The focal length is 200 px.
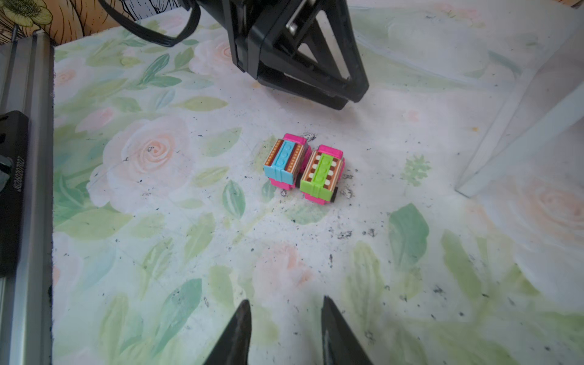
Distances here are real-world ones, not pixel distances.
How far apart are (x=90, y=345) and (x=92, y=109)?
0.246m

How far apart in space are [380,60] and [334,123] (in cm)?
12.4

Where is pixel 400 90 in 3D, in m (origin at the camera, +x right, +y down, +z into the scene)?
(0.132, -0.111, 0.237)

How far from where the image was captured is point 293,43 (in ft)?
0.416

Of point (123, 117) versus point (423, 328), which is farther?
point (123, 117)

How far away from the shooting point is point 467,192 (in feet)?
0.555

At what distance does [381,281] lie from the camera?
0.148m

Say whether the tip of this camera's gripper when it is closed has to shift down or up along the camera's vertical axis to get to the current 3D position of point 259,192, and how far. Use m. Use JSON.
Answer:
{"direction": "up", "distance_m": 0.051}

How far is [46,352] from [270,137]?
0.228m

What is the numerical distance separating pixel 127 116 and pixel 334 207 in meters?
0.257

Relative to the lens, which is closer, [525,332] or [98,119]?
[525,332]

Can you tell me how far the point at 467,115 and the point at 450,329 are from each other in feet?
0.651

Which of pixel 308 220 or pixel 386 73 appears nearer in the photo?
pixel 308 220

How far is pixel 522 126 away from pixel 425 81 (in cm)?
10.1

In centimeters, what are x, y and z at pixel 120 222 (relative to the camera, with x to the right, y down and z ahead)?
(-14.6, 2.4, 18.0)

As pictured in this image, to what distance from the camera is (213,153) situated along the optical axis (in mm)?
210

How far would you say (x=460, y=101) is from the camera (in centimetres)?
22.6

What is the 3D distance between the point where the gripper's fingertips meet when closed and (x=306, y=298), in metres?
0.057

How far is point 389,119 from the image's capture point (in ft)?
0.715

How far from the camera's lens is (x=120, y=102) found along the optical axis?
0.833ft

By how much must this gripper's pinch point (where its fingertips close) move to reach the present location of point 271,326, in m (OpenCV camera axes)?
(-0.009, 0.034, 0.045)

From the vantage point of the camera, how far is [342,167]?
16.2cm

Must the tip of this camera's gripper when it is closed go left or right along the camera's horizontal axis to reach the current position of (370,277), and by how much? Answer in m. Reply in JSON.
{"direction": "right", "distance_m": 0.063}

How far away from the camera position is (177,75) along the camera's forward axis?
10.73 inches

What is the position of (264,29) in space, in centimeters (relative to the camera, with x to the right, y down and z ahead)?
(-1.3, -8.9, 12.0)

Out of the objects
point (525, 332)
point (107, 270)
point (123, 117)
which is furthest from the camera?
point (123, 117)

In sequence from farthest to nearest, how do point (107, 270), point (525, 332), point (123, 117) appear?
point (123, 117) > point (107, 270) > point (525, 332)
